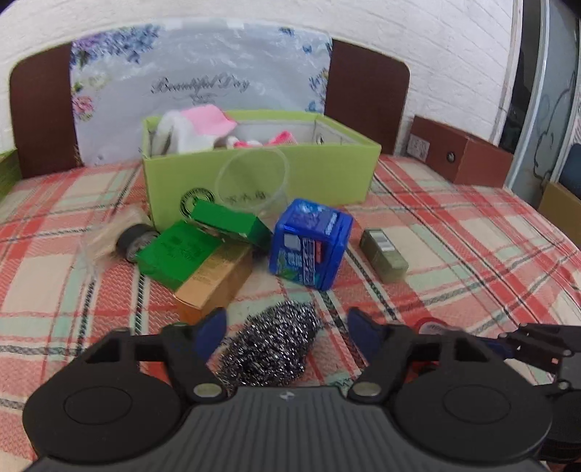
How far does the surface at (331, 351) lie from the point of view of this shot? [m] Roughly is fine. Estimated at 0.18 m.
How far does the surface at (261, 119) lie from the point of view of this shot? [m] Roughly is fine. Estimated at 0.38 m.
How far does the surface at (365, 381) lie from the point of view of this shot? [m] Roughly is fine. Estimated at 0.06 m.
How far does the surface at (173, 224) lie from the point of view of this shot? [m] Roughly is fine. Estimated at 0.24 m.
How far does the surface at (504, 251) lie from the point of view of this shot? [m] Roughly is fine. Estimated at 0.33 m.
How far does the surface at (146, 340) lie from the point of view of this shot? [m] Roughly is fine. Estimated at 0.09 m.
